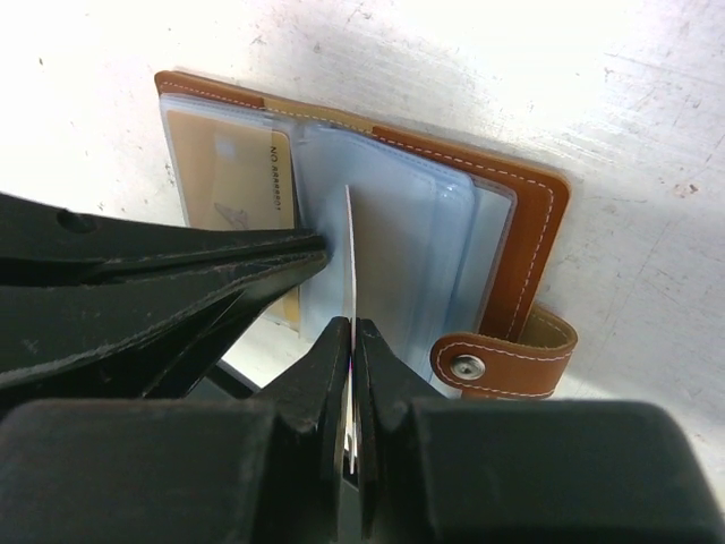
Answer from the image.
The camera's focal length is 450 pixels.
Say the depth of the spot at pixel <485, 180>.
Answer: about 0.118 m
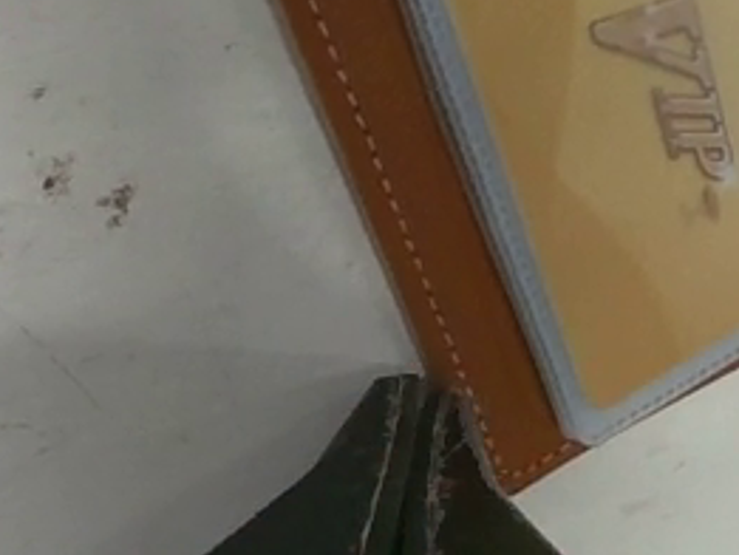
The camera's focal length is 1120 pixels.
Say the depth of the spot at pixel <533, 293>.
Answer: about 0.143 m
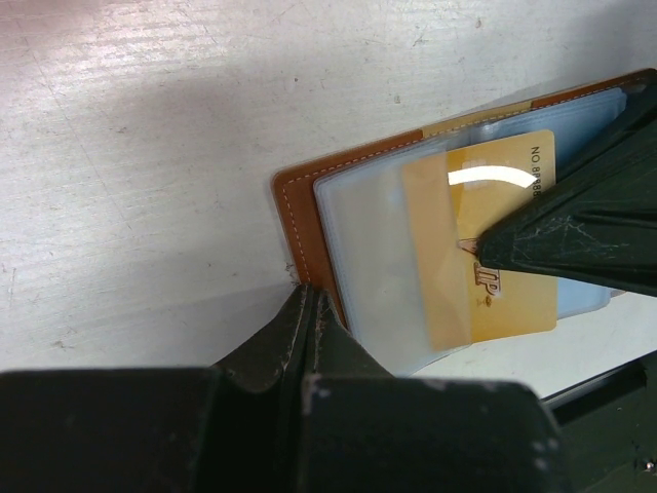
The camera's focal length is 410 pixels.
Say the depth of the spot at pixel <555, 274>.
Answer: about 0.145 m
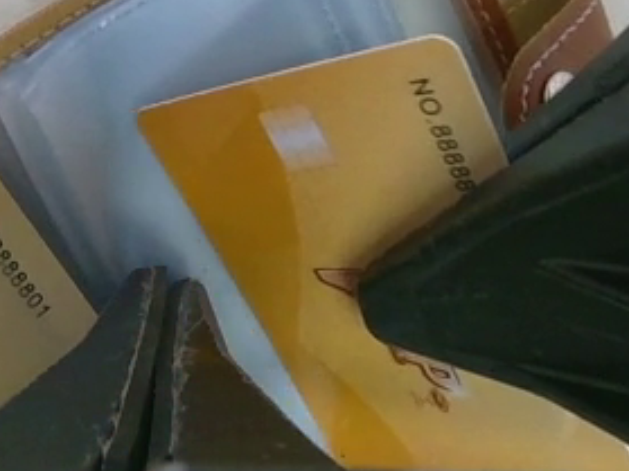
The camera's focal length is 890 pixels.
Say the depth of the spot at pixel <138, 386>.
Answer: about 0.095 m
